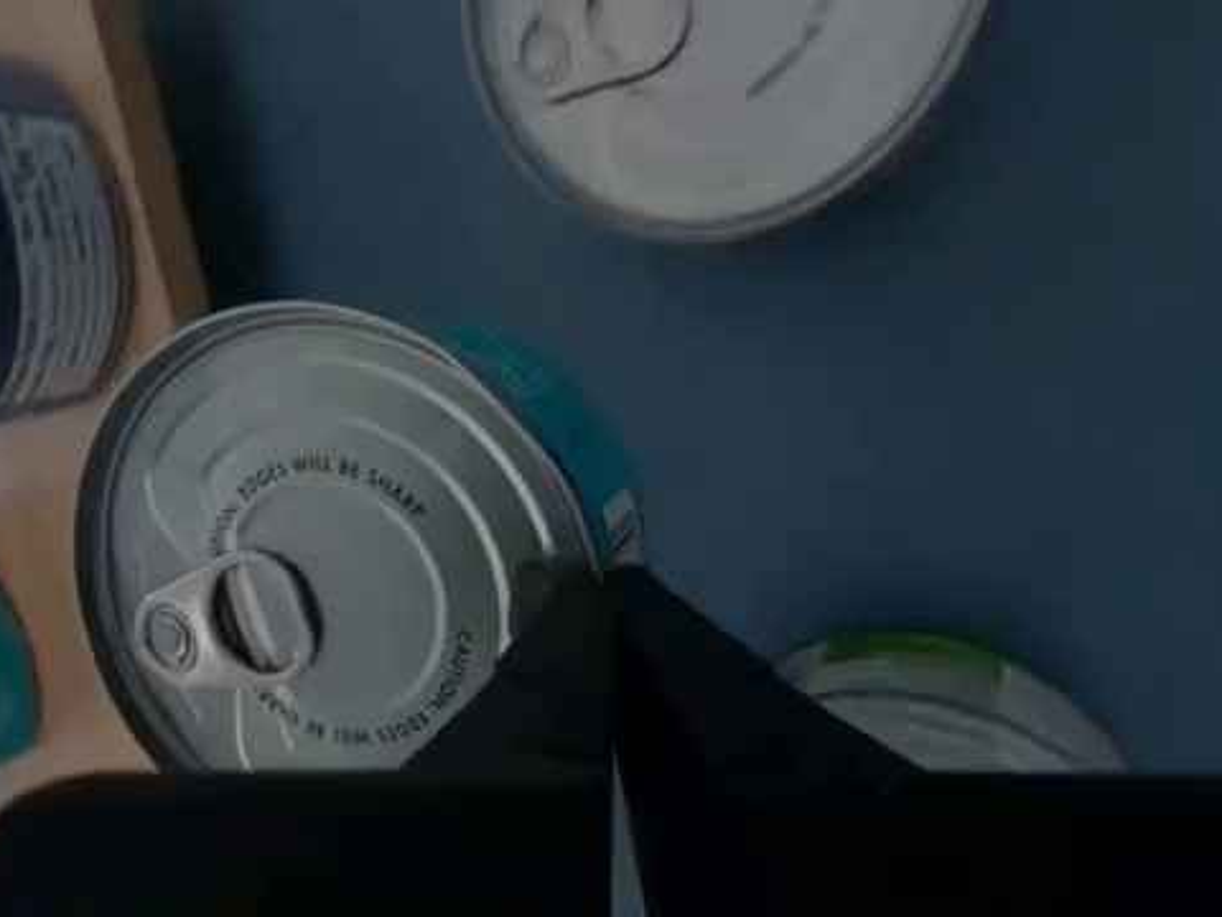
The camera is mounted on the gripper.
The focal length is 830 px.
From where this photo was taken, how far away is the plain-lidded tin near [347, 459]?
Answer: Approx. 111 mm
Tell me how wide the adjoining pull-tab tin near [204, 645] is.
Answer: Approx. 20 mm
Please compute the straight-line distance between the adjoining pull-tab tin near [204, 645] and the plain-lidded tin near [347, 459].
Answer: Approx. 36 mm
